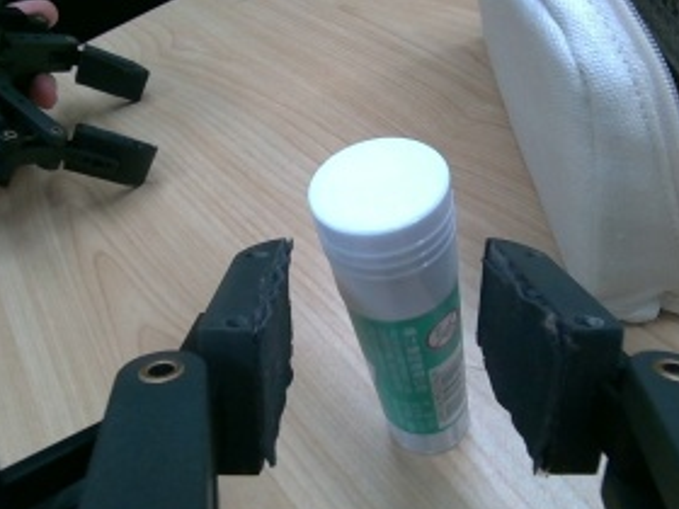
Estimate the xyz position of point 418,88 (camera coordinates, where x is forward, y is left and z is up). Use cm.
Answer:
(28.1, -4.2, 8.9)

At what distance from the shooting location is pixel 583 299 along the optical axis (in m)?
0.08

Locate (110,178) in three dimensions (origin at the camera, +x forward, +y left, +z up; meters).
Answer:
(0.264, 0.115, 0.038)

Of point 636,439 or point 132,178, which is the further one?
point 132,178

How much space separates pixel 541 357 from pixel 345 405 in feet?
0.34

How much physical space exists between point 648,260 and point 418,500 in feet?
0.30

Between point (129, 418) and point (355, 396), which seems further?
point (355, 396)

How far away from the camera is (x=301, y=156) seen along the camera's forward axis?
264mm

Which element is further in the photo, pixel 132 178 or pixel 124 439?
pixel 132 178

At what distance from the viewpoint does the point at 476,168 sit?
230 millimetres

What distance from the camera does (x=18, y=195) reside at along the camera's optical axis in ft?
0.99

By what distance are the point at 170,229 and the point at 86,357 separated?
70 millimetres

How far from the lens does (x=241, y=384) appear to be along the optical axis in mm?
73

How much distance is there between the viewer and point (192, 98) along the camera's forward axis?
0.33 meters

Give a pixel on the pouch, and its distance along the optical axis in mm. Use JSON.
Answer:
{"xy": [592, 141], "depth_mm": 117}

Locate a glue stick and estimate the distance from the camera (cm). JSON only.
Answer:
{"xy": [389, 311], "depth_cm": 10.1}

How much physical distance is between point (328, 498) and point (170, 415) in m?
0.11

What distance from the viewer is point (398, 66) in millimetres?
299

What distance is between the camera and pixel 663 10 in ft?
0.60
